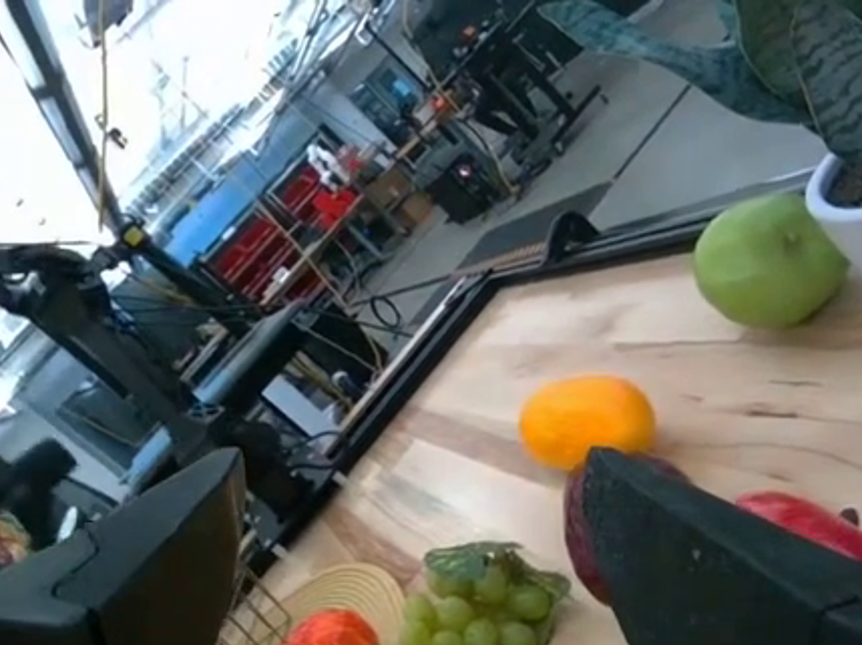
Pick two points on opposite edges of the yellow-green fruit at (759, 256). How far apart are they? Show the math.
True span ≈ 6.9 cm
Edge pixels: (727, 211), (803, 317)
Span in pixels = √((803 - 727)² + (317 - 211)²) = 130 px
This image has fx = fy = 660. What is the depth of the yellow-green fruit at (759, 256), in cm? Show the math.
Depth = focal length × true span / span in pixels = 660 × 6.9 / 130 = 35.0 cm
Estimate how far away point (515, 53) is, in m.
4.57
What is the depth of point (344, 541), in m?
0.64
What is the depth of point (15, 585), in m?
0.06
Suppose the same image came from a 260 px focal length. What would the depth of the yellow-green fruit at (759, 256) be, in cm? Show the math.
Depth = focal length × true span / span in pixels = 260 × 6.9 / 130 = 13.8 cm
